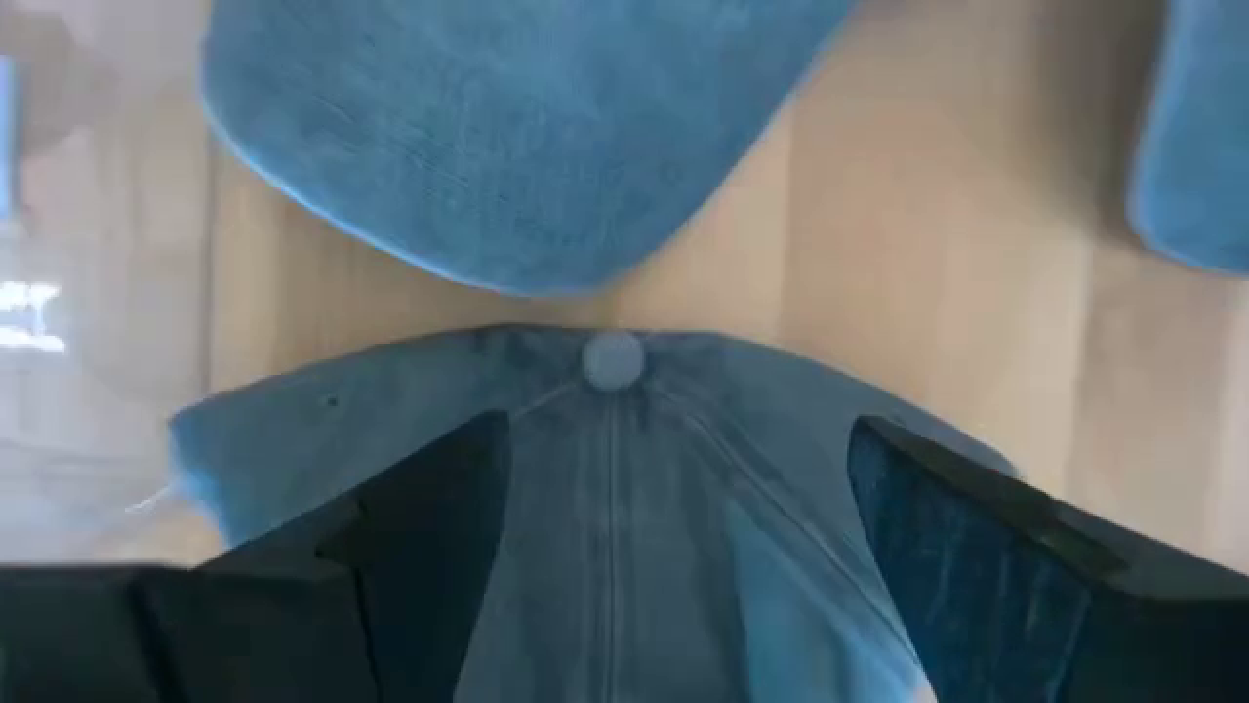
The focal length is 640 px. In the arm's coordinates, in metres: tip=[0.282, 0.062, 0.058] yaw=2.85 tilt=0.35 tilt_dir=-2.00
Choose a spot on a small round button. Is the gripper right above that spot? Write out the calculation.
Small round button: at (613, 354)
Going straight down, the gripper lands at: (650, 422)
Error right in the picture ≈ -0.009 m
Error up in the picture ≈ 0.017 m
Picture right, in the arm's axes = (cos(yaw), sin(yaw)) = (cos(2.85), sin(2.85)) = (-0.958, 0.287)
Picture up, in the arm's axes = (-sin(yaw), cos(yaw)) = (-0.287, -0.958)
Move = error right × picture right + error up × picture up = -0.009 × (-0.958, 0.287) + 0.017 × (-0.287, -0.958) = (0.004, -0.019) m
Goal = tip + move = (0.282, 0.062) + (0.004, -0.019) = (0.286, 0.043) m
Length of the move = √(0.004² + (-0.019)²) = 0.019 m
Lined up (within 0.02 m)? 0.019 < 0.02, so yes
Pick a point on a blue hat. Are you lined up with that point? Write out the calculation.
Blue hat: at (510, 135)
Going straight down, the gripper lands at: (650, 422)
Error right in the picture ≈ -0.035 m
Error up in the picture ≈ 0.073 m
Picture right, in the arm's axes = (cos(yaw), sin(yaw)) = (cos(2.85), sin(2.85)) = (-0.958, 0.287)
Picture up, in the arm's axes = (-sin(yaw), cos(yaw)) = (-0.287, -0.958)
Move = error right × picture right + error up × picture up = -0.035 × (-0.958, 0.287) + 0.073 × (-0.287, -0.958) = (0.013, -0.080) m
Goal = tip + move = (0.282, 0.062) + (0.013, -0.080) = (0.295, -0.018) m
Length of the move = √(0.013² + (-0.080)²) = 0.081 m
Lined up (within 0.02 m)? 0.081 ≥ 0.02, so no
